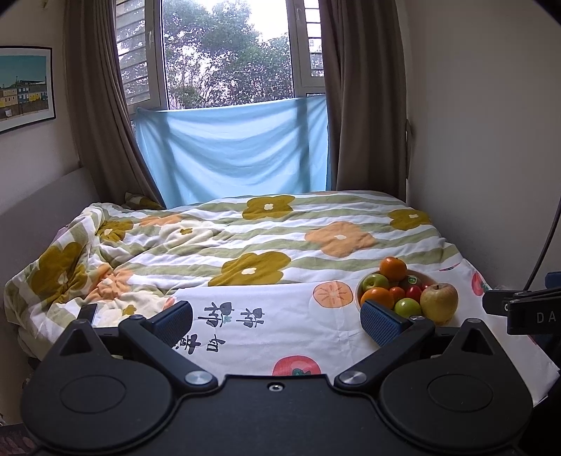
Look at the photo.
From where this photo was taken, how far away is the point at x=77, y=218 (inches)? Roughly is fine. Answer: 36
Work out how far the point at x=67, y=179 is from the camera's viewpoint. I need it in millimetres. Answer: 1177
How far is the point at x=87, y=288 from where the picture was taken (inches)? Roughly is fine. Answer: 33
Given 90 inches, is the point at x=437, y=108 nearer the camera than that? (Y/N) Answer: Y
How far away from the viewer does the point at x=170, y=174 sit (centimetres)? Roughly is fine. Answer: 168
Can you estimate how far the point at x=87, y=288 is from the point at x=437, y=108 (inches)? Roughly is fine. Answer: 72
